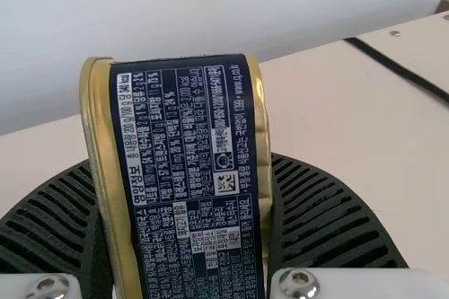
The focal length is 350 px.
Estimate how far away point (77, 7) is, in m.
0.325
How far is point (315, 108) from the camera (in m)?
0.375
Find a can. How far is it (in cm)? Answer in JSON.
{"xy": [189, 201], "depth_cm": 9.6}
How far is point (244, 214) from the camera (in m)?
0.098
